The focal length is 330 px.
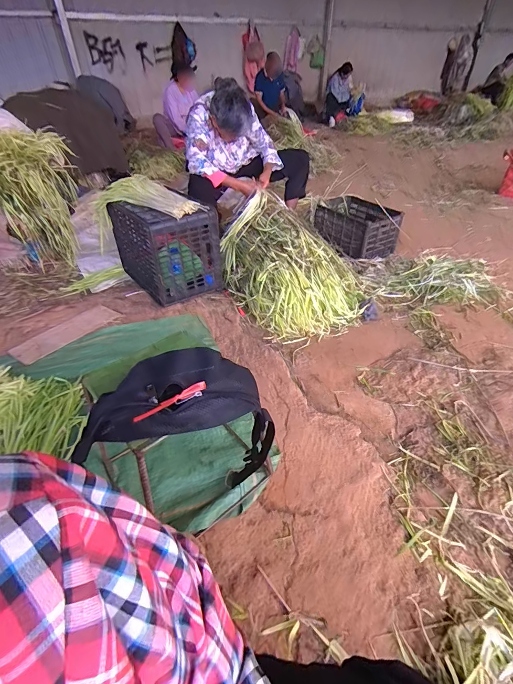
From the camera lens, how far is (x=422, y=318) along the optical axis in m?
1.288

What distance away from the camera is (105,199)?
1.329m

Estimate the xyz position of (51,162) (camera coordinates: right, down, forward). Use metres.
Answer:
(-0.885, -0.776, 1.416)

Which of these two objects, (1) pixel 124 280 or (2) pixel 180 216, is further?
(1) pixel 124 280

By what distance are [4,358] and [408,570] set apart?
1213 millimetres

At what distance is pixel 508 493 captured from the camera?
76.9 centimetres

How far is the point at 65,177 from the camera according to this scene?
158.7 cm

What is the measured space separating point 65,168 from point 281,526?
173.9cm

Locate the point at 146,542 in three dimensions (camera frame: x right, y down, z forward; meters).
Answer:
(-0.074, 0.136, 0.222)

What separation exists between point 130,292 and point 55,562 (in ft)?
4.524

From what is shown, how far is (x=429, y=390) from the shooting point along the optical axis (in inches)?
39.86

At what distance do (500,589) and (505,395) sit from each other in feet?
1.826

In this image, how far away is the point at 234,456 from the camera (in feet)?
2.618

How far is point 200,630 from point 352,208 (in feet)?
6.425

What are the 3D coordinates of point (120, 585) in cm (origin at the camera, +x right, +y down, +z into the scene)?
(-6.7, 12.0, 16.1)

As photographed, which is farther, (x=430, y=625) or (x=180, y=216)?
(x=180, y=216)

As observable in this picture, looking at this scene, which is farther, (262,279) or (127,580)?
(262,279)

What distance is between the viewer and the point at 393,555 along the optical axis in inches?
26.27

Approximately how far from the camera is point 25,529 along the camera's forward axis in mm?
131

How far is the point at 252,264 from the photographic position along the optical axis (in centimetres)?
131.9

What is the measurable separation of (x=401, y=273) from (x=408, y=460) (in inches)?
36.59

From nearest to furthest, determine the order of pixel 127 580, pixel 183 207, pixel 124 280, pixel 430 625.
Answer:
pixel 127 580 → pixel 430 625 → pixel 183 207 → pixel 124 280

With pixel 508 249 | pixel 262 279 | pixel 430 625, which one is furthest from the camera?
pixel 508 249
